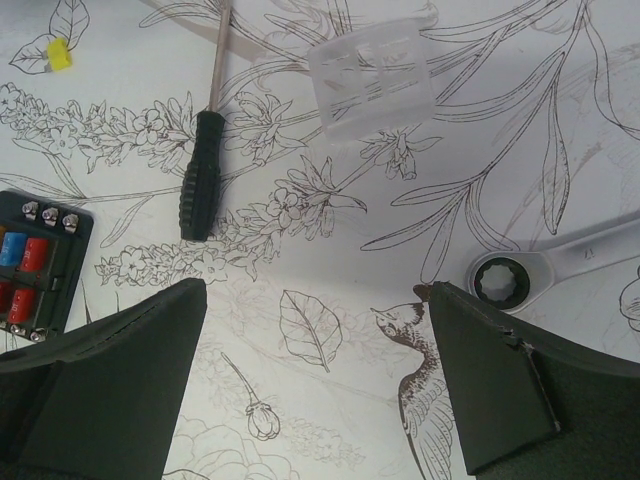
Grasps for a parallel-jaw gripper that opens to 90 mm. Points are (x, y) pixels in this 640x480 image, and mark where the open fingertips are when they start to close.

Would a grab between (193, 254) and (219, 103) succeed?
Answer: Yes

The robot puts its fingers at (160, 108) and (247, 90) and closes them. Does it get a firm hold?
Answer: No

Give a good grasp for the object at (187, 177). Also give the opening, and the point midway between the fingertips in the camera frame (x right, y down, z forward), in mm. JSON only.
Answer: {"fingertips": [[176, 175], [239, 181]], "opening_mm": 40, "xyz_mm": [-68, -37, 228]}

